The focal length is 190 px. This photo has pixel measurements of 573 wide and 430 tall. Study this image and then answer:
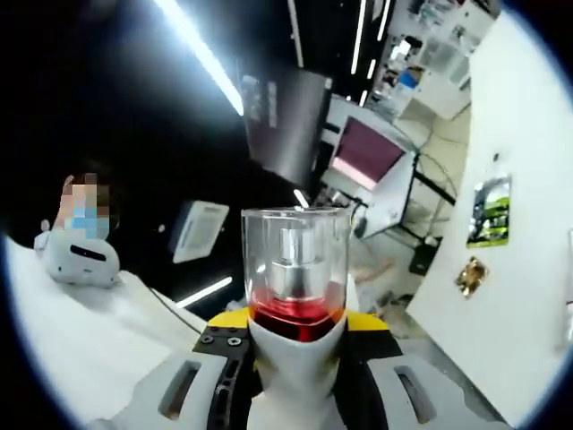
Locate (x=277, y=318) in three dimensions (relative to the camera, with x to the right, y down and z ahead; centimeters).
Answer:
(-0.8, 3.7, 6.8)

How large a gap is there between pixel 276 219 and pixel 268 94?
0.632 m

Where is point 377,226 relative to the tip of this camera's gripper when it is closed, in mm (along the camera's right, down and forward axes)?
(242, -49, 444)

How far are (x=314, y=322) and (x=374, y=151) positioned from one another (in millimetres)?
644

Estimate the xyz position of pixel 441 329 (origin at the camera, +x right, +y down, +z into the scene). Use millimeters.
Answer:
(251, 184, 223)

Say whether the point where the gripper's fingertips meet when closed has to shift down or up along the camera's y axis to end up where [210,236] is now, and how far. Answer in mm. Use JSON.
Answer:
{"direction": "down", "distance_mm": 154}

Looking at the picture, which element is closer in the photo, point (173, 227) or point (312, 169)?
point (312, 169)

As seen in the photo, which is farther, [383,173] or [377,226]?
[383,173]

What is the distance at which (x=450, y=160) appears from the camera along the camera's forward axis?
1645mm

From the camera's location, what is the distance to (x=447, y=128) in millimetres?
1884

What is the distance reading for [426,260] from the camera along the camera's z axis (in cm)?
126.4

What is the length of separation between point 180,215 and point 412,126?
4011mm

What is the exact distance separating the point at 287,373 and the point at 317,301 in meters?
0.039

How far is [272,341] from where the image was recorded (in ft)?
0.221

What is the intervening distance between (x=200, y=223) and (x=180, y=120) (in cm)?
145.2

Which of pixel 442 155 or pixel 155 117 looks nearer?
pixel 155 117

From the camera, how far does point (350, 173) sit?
784 mm

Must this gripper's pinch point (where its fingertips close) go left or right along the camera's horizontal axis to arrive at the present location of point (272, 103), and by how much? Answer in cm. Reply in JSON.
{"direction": "left", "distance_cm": 9.8}

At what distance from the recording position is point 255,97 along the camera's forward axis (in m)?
0.554

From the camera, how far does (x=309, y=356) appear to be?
6.5cm

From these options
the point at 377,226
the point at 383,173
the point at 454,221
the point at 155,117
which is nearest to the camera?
the point at 454,221

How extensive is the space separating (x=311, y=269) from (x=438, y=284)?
1.287 ft

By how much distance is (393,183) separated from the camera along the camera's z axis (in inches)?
22.02

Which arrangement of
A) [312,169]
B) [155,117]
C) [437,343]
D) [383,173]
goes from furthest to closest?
1. [155,117]
2. [312,169]
3. [383,173]
4. [437,343]

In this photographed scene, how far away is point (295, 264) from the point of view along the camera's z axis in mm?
65

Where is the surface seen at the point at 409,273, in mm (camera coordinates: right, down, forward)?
(950, 423, 1387)

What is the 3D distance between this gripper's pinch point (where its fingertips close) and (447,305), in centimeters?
30.4
